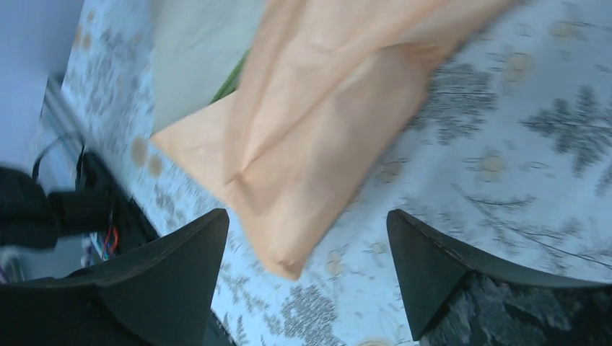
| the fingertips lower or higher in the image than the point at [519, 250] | Higher. |
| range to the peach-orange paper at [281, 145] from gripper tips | 84 mm. |
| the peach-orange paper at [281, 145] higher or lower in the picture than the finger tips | Higher. |
